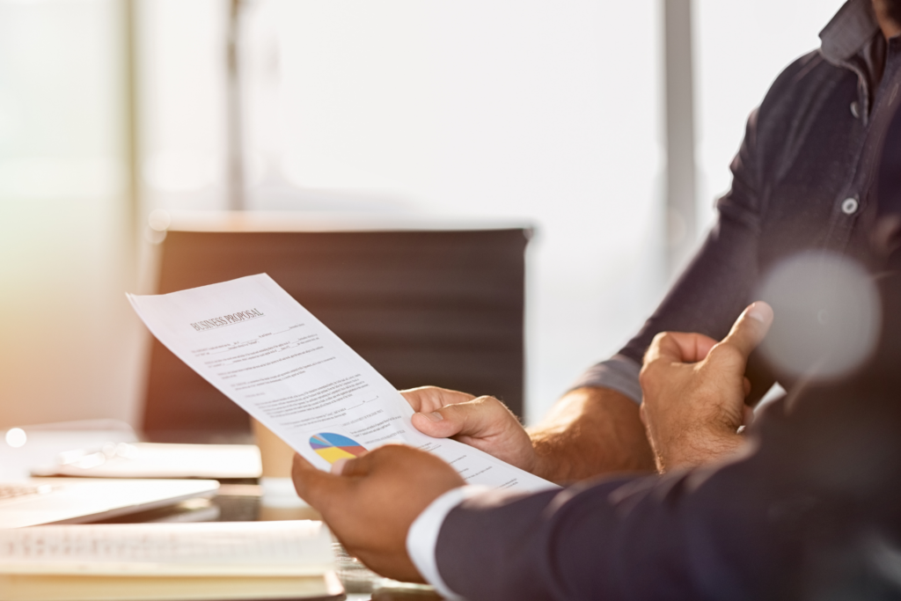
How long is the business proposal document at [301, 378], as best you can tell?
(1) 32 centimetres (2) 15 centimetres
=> 1
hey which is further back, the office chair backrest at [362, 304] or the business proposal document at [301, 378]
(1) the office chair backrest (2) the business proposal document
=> 1
